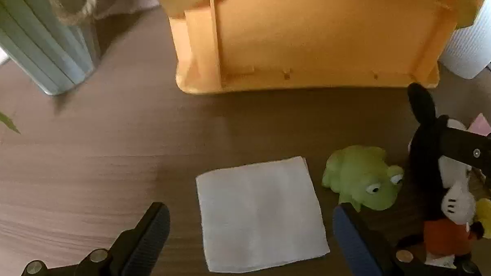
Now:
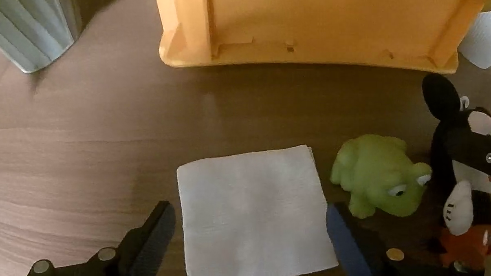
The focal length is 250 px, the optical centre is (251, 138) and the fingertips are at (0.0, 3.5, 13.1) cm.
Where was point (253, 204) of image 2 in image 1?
[259, 205]
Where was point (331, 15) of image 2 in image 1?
[320, 47]
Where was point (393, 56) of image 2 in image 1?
[377, 76]
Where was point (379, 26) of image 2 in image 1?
[363, 52]
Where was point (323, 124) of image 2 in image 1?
[316, 139]
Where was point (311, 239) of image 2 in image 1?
[307, 232]
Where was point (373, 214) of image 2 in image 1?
[359, 210]
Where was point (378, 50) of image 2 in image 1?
[364, 73]
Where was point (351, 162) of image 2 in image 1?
[338, 168]
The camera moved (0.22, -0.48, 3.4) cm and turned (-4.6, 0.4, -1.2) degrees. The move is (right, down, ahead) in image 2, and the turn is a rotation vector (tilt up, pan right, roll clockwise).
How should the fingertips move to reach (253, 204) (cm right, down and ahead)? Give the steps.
In image 1: (259, 205)
Lens distortion: small
Corrected for the turn = (259, 205) rotated by (4.6, -0.4, 1.2) degrees = (256, 184)
Disparity in y = 184 − 204 = -20 px
Pixels from centre = 184 − 138 = 46 px
Depth = (focal length × move down − pixels from centre × move ahead) / disparity = (250 × (-0.48) − 46 × 3.4) / (-20) = (-120 − 156.4) / (-20) = -276.4 / (-20) = 13.8 cm
Right of the camera = (x − centre x) × depth / focal length = (253 − 251) × 13.8 / 250 = 0.1 cm
Down from the camera = (y − centre y) × depth / focal length = (204 − 138) × 13.8 / 250 = 3.6 cm
Offset = (right, down, depth) − fingertips = (0.1, 3.6, 13.8) − (0.0, 3.5, 13.1) = (0.1, 0.1, 0.7) cm
Is that point where the fingertips would close? maybe
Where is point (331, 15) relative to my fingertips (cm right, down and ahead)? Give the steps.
In image 1: (320, 47)
Lens distortion: too large to triangulate
Estimated depth ≈ 15.5 cm
Right of the camera ≈ 5.7 cm
Down from the camera ≈ -8.7 cm
Offset = (right, down, depth) − fingertips = (5.7, -8.7, 15.5) − (0.0, 3.5, 13.1) = (5.7, -12.2, 2.4) cm
Is that point where the fingertips would close? no
